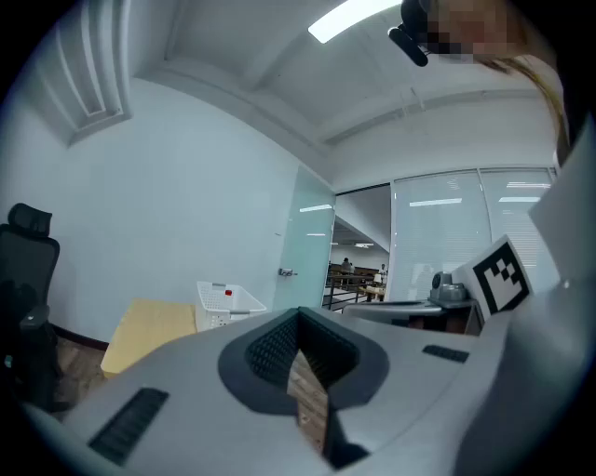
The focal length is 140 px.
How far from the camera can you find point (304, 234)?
1850mm

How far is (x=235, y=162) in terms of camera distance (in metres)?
1.30

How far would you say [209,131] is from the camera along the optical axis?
1089 millimetres

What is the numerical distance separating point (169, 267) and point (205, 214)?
1.827 ft

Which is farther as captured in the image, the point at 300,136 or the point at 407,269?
the point at 300,136

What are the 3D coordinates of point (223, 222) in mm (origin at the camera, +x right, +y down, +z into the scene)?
(-705, -153, 1243)

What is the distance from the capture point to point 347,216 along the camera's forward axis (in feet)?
9.64

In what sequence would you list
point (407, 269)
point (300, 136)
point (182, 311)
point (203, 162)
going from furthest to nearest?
point (300, 136) → point (407, 269) → point (203, 162) → point (182, 311)

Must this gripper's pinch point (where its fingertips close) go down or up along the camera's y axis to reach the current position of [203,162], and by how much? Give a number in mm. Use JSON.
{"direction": "up", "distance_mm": 778}

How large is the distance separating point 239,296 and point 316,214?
5.070 feet

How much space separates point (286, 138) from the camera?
200.3 centimetres

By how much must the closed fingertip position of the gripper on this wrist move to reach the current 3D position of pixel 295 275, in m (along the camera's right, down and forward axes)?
(-0.041, 0.415, 1.628)

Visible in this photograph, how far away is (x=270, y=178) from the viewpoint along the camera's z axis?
5.207ft

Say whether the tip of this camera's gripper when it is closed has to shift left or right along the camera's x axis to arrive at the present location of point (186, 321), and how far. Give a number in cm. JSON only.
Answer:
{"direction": "left", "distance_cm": 60.6}

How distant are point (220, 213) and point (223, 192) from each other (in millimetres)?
205

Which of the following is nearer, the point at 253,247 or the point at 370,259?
the point at 253,247

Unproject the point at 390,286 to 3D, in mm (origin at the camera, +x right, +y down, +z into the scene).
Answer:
(1092, 572, 1446)

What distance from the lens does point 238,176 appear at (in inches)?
52.49

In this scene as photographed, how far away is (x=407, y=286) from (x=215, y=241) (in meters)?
2.09

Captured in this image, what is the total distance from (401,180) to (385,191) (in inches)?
25.78

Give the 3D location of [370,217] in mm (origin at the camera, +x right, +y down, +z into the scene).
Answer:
(1953, -589, 3562)

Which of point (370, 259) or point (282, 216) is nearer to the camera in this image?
point (282, 216)

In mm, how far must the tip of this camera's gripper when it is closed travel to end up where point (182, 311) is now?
944

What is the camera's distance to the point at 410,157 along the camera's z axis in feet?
5.21

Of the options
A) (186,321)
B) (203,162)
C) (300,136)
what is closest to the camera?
(186,321)

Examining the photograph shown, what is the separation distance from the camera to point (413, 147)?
1558mm

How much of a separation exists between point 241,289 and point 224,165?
1.20 m
